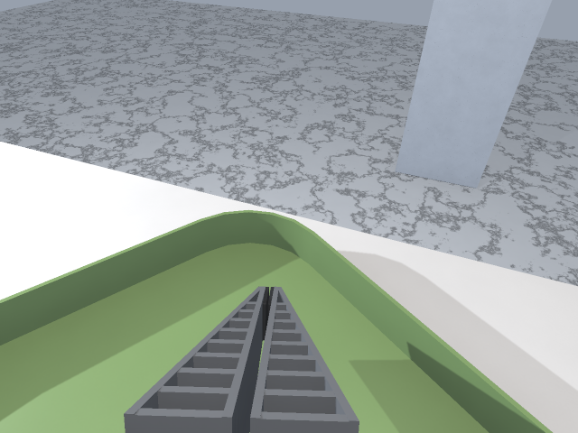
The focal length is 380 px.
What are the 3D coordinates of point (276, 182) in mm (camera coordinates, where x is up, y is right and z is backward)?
(146, -53, -1639)

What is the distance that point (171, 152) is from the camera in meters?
1.83

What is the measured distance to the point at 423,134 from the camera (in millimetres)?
1573

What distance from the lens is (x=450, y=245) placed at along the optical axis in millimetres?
1349

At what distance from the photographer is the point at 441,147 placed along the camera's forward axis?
157.7 cm

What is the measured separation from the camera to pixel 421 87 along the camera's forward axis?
4.807 feet

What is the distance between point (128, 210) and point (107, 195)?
29 millimetres

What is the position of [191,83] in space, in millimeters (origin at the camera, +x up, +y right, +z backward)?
(889, -654, -2537)

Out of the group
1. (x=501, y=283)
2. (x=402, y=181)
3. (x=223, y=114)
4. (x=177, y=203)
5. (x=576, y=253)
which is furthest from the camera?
(x=223, y=114)

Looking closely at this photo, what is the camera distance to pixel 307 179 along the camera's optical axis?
1.66 metres

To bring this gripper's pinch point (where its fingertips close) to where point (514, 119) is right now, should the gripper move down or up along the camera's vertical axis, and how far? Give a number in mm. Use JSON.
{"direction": "up", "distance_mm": 598}

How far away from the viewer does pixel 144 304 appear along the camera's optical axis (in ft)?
0.67

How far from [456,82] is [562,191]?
0.70 meters

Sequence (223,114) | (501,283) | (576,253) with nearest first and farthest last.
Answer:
(501,283), (576,253), (223,114)

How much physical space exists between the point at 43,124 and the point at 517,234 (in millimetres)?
2314

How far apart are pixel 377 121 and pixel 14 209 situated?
2.06m

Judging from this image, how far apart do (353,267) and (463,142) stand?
153.2 cm

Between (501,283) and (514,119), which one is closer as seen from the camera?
(501,283)

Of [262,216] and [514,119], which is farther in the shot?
[514,119]

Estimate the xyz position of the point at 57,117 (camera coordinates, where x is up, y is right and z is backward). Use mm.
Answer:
(545, -1278, -2097)

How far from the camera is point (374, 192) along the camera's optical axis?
1.59 meters

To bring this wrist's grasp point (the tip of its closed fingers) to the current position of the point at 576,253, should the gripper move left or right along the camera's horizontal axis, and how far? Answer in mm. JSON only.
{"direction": "right", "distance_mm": 1016}

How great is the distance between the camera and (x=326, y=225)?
0.868ft

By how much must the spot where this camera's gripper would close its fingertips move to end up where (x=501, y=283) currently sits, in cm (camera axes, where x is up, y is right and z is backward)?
(0.0, 13.5, -5.1)

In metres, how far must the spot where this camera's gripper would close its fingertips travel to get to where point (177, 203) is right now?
0.14

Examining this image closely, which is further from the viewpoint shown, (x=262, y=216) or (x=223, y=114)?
(x=223, y=114)

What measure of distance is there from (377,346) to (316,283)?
0.161ft
